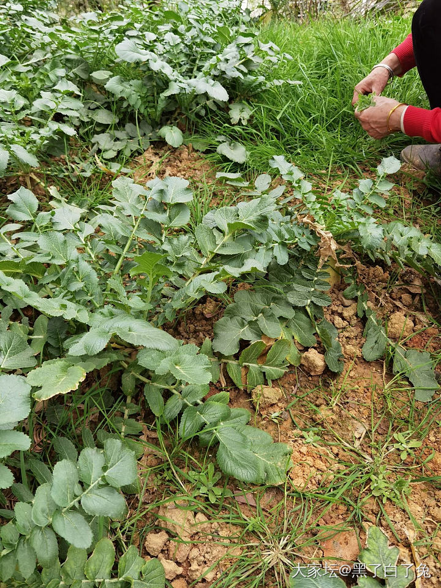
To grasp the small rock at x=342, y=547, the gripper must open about 0.051 meters.
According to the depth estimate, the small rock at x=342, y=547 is 0.835 meters from the camera.
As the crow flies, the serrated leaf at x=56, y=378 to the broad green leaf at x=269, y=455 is 0.325 meters.
